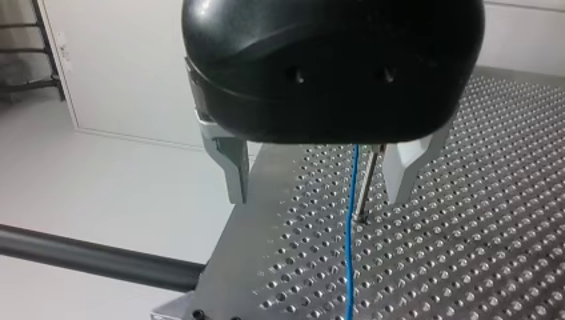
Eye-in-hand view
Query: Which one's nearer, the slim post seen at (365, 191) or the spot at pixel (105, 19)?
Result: slim post seen at (365, 191)
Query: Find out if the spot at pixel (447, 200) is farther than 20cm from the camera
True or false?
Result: true
